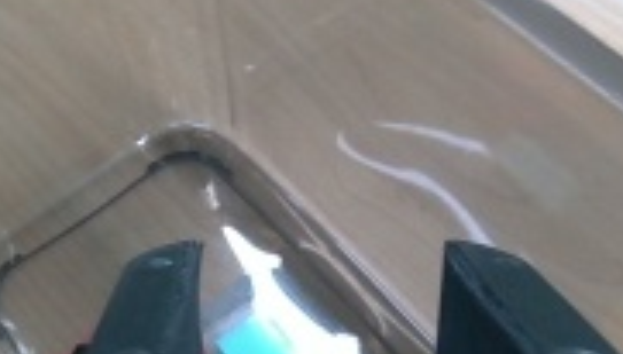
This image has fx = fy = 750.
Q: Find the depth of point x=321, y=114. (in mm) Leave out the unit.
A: 248
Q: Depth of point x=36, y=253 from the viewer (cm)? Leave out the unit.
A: 26.8
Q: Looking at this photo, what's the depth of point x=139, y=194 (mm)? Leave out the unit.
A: 281
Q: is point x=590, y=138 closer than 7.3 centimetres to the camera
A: No
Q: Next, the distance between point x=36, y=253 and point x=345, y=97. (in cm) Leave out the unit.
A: 12.8
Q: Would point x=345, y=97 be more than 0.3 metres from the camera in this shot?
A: No
